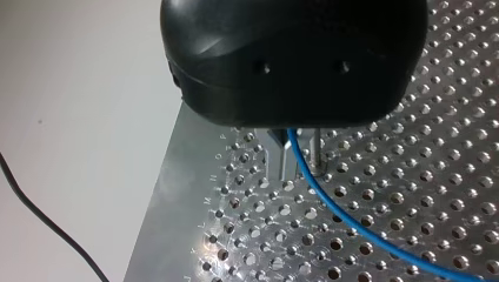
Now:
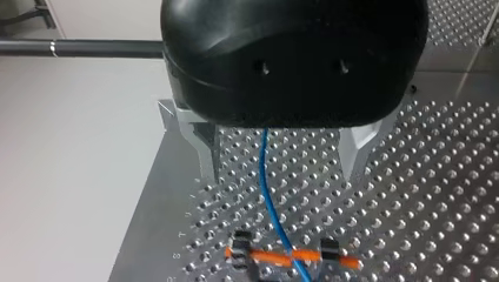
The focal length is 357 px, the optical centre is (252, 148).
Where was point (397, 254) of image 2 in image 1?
[438, 78]
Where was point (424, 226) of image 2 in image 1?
[472, 55]
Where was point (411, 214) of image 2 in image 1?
[461, 44]
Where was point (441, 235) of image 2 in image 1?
[488, 62]
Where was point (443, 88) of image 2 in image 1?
out of view
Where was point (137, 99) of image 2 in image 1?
out of view
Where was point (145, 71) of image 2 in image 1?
out of view
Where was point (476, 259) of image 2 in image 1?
out of view
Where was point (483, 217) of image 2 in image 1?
out of view
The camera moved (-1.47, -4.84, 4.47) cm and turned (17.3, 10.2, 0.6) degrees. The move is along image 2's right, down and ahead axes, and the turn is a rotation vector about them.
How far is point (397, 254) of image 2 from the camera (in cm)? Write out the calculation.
Same point in image 1: (438, 78)
Lens distortion: small
Without the rotation = (438, 78) rotated by (-17.3, -10.2, -0.6) degrees = (361, 187)
Parallax in y = 187 - 254 = -67 px
Pixels from centre = 187 - 148 = 39 px
Depth = (focal length × move down - pixels from centre × move ahead) / parallax = (357 × (-4.84) - 39 × 4.47) / (-67) = (-1727.88 - 174.33) / (-67) = -1902.21 / (-67) = 28.4 cm
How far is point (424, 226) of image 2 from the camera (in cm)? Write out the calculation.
Same point in image 1: (472, 55)
Lens distortion: small
Without the rotation = (472, 55) rotated by (-17.3, -10.2, -0.6) degrees = (387, 166)
Parallax in y = 166 - 226 = -60 px
Pixels from centre = 166 - 148 = 18 px
Depth = (focal length × move down - pixels from centre × move ahead) / parallax = (357 × (-4.84) - 18 × 4.47) / (-60) = (-1727.88 - 80.46) / (-60) = -1808.34 / (-60) = 30.1 cm
